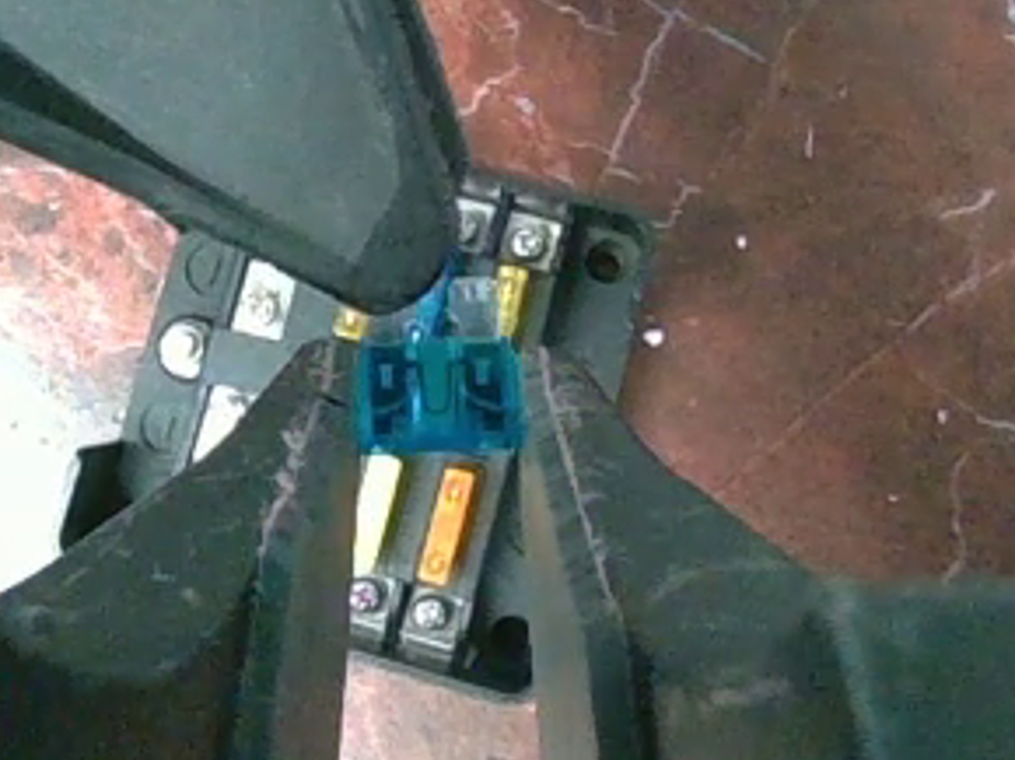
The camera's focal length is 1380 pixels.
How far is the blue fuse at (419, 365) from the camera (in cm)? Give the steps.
Physical size ~ 1.7 cm
Edge pixels: (358, 365), (519, 365)
Size in pixels = 519 - 358 = 161 px
Depth = focal length * physical size / size in pixels = 1380 * 1.7 / 161 = 14.6 cm
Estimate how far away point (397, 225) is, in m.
0.133
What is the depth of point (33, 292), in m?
0.276
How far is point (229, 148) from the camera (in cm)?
13.0
